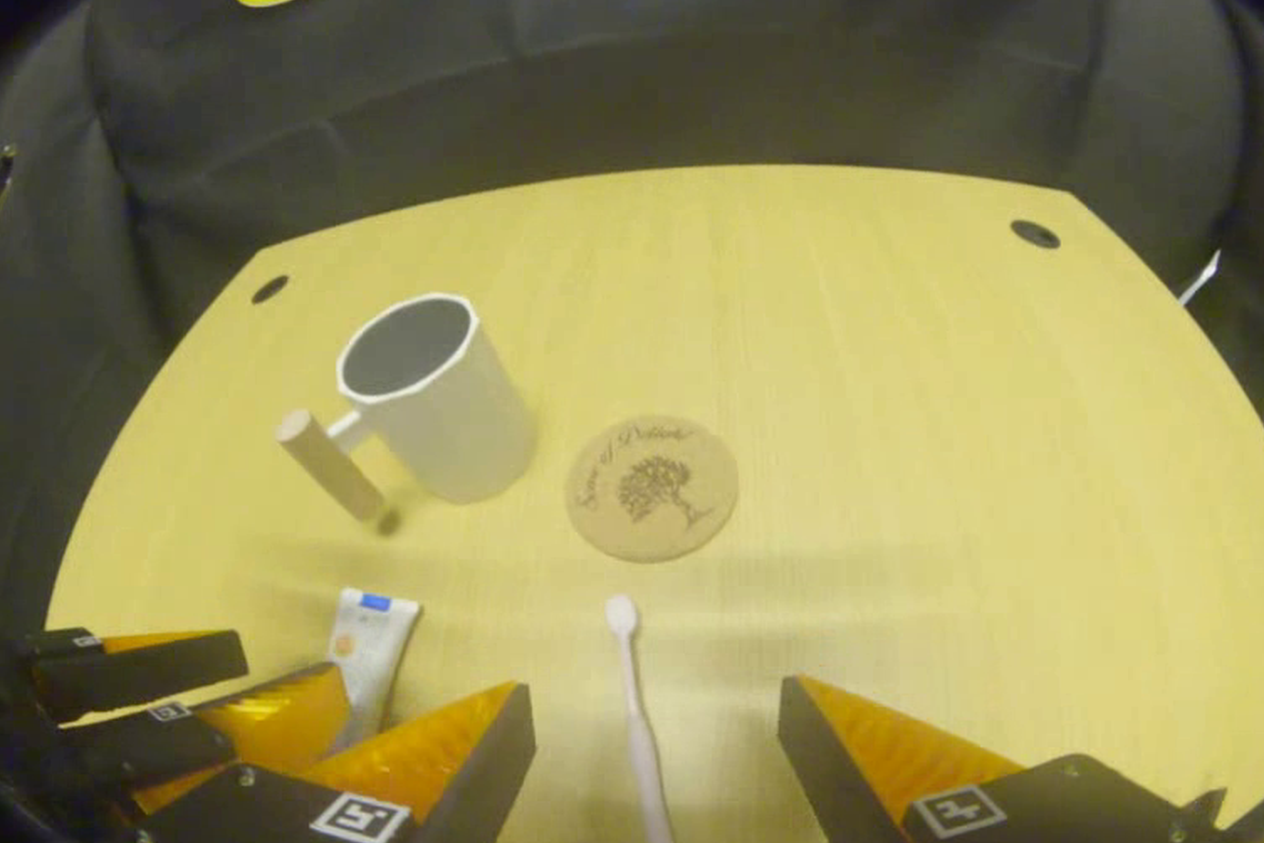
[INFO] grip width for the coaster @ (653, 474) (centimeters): 8
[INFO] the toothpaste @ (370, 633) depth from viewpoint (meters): 0.22
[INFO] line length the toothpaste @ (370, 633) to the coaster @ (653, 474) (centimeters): 16
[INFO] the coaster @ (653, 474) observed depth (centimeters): 26
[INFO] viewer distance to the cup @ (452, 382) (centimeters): 20
